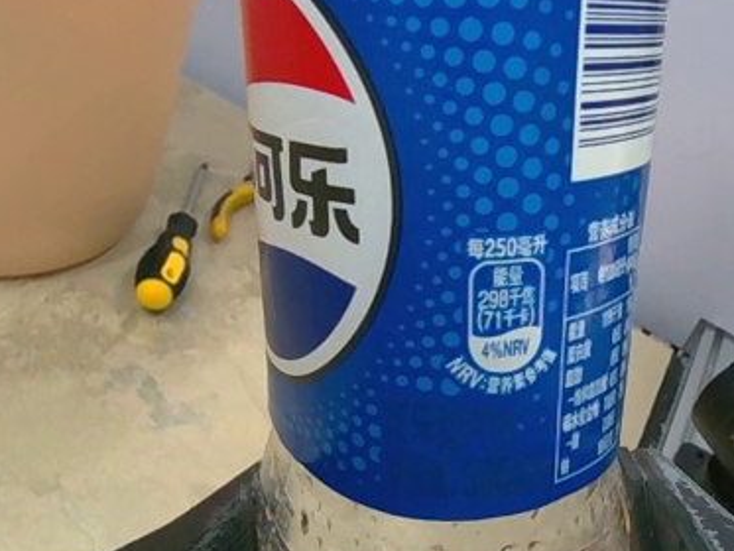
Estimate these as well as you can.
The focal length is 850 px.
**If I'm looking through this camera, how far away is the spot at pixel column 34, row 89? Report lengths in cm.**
I'd estimate 46.8 centimeters.

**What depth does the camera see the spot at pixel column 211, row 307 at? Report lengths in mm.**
That's 576 millimeters.

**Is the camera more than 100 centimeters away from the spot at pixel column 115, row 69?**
No.

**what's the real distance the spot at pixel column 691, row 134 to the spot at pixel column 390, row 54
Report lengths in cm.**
approx 66.5 centimeters

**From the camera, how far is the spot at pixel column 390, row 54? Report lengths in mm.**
About 85 millimeters.

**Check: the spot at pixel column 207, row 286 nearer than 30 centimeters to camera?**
No.

